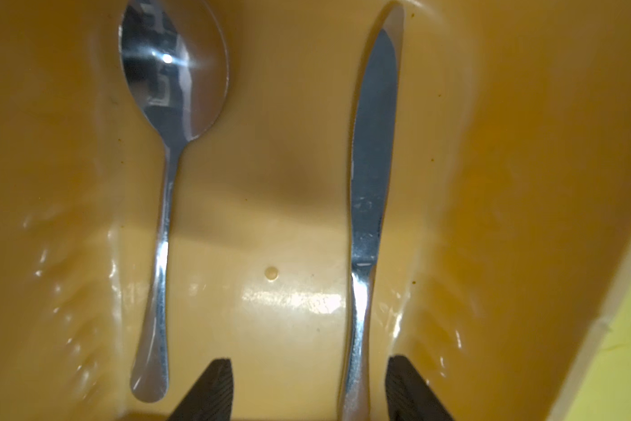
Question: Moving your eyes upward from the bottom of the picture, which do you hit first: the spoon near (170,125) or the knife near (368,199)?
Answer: the knife

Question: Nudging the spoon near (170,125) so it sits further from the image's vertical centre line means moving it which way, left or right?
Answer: left

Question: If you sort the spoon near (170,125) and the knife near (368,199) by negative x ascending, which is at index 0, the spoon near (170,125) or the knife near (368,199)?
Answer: the knife

